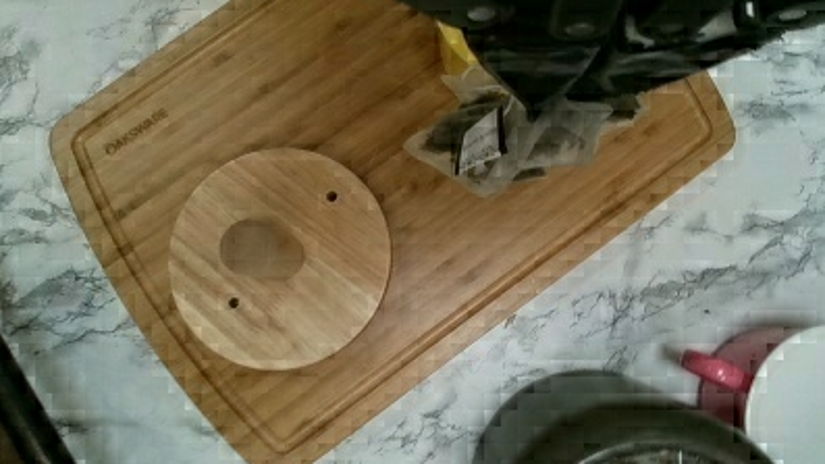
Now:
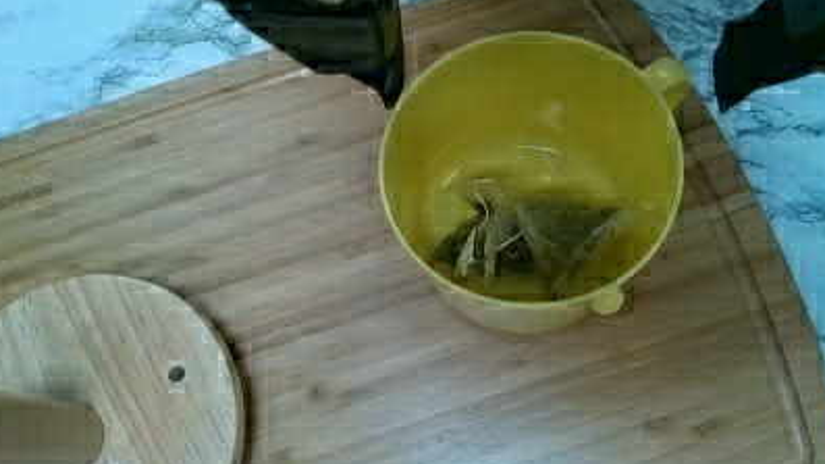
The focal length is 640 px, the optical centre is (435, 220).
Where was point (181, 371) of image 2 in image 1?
[334, 193]
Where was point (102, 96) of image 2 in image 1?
[158, 36]
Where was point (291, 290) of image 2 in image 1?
[373, 129]
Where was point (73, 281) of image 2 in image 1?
[232, 163]
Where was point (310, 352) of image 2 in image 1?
[401, 163]
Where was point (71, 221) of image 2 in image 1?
[194, 130]
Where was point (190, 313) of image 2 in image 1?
[323, 158]
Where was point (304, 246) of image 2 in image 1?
[369, 98]
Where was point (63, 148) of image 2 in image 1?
[159, 81]
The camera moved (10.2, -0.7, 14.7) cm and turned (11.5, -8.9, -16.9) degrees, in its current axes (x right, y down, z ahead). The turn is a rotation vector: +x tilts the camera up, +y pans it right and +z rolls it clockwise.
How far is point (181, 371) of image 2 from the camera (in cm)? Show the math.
Match in image 1: (334, 193)
Lens distortion: small
Corrected for the turn = (334, 193) rotated by (-11.5, 8.9, 16.9) degrees = (426, 307)
Disparity in x = 426 - 181 = 245 px
Pixels from centre = 426 - 435 = -9 px
Depth = (focal length * move right - pixels from centre * move ahead) / disparity = (640 * 10.2 - (-9) * 14.7) / 245 = (6528 - (-132.3)) / 245 = 6660.3 / 245 = 27.2 cm
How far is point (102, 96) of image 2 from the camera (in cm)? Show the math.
Match in image 1: (158, 36)
Lens distortion: small
Corrected for the turn = (158, 36) rotated by (-11.5, 8.9, 16.9) degrees = (318, 121)
Disparity in x = 318 - 102 = 216 px
Pixels from centre = 318 - 435 = -117 px
Depth = (focal length * move right - pixels from centre * move ahead) / disparity = (640 * 10.2 - (-117) * 14.7) / 216 = (6528 - (-1719.9)) / 216 = 8247.9 / 216 = 38.2 cm
